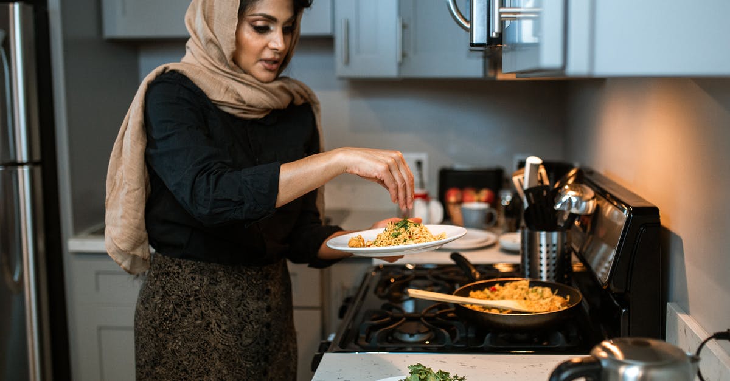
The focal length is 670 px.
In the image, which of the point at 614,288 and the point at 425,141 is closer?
the point at 614,288

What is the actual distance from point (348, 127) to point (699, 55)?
2.32 metres

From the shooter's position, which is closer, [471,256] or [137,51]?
[471,256]

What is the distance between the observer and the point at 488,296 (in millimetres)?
1405

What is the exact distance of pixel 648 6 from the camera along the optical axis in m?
0.63

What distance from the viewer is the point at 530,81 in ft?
9.18

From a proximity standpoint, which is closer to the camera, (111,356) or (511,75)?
(511,75)

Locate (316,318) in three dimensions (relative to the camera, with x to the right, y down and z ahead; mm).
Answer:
(-170, 451, 2354)

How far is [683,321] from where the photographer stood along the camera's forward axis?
1095 mm

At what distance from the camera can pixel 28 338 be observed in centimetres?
236

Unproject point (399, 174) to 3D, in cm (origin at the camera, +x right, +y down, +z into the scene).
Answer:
(6, -3, 115)

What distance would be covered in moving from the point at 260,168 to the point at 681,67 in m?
0.74

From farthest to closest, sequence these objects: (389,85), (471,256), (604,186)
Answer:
(389,85), (471,256), (604,186)

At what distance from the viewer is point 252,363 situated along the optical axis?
5.04 ft

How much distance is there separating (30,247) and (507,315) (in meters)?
1.81

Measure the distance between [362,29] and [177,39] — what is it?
35.8 inches

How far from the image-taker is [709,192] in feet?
3.39

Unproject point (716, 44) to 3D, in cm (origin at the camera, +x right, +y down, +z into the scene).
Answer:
(33, -14, 62)

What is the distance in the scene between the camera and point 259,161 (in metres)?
1.58

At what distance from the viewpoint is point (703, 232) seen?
1050 millimetres

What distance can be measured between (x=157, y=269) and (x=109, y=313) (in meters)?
1.04

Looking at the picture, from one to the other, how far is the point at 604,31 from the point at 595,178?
3.50 feet

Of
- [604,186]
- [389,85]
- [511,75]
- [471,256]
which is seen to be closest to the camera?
[511,75]
